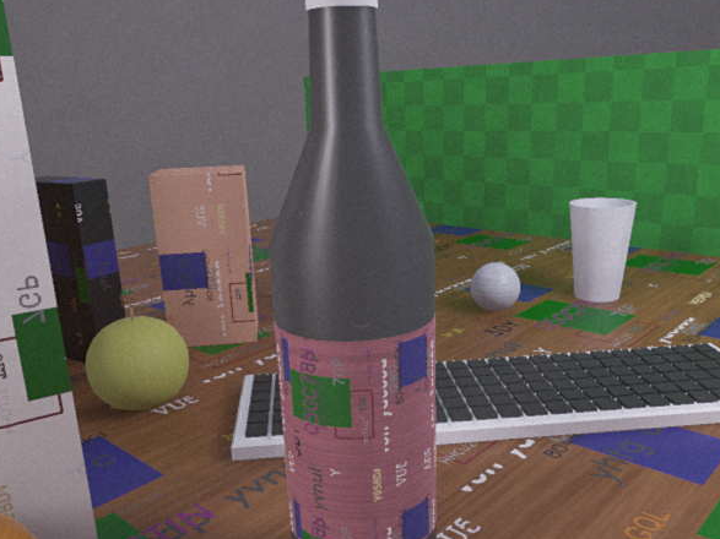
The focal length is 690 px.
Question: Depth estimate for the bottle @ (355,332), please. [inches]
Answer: Roughly 11.4 inches.

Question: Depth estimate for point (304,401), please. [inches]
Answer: Roughly 12.0 inches.

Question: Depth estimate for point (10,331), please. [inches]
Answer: Roughly 13.3 inches.

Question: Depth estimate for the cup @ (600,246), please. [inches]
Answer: Roughly 31.5 inches.

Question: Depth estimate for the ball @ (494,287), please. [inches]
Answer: Roughly 30.3 inches.

